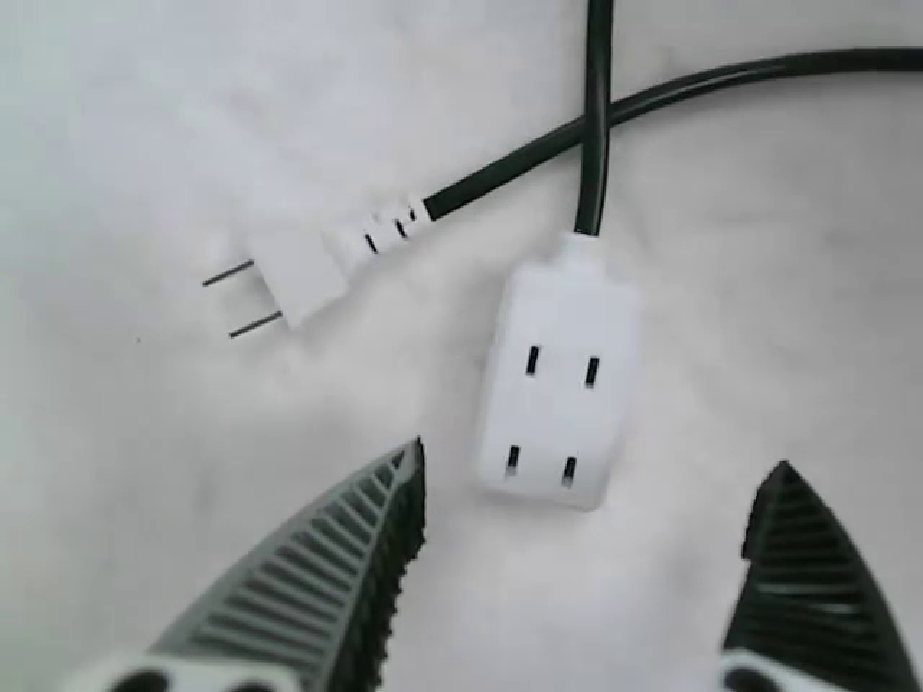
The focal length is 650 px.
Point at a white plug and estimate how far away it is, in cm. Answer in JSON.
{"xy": [566, 342], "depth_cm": 14.0}
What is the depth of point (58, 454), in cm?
18.1
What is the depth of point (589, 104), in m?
0.139
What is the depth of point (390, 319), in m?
0.159
